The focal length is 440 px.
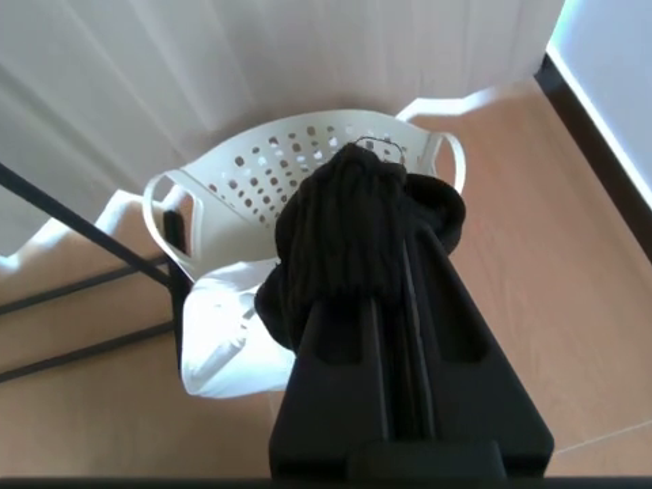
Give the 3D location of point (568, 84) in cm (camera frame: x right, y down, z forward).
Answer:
(56.5, -37.2, 98.9)

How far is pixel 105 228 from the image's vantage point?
1.149 m

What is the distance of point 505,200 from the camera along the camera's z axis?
39.55 inches

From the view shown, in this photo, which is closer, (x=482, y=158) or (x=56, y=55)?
(x=56, y=55)

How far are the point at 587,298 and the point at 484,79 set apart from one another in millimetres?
574

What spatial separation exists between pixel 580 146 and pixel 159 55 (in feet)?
3.068

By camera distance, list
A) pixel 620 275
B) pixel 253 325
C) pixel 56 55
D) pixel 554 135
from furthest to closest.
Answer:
1. pixel 554 135
2. pixel 620 275
3. pixel 56 55
4. pixel 253 325

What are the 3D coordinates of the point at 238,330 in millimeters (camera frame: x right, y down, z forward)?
(-119, 119, 615)

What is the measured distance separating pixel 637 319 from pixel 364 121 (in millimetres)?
672

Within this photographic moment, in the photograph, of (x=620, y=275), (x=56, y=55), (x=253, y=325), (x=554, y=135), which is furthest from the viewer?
(x=554, y=135)

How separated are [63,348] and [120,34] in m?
0.695

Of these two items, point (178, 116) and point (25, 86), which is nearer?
point (25, 86)

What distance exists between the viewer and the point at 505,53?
3.307ft

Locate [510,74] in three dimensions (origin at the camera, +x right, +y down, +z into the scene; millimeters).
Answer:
(462, -427, 1074)

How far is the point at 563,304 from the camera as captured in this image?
2.894 ft

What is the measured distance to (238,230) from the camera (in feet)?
2.883

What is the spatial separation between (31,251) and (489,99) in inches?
49.03

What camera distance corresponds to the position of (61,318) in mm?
1063

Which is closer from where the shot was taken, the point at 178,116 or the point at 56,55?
the point at 56,55

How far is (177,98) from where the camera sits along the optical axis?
0.905 m

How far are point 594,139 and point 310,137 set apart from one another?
64.9cm

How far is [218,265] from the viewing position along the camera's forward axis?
0.772 metres

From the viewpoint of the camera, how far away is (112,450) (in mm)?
914
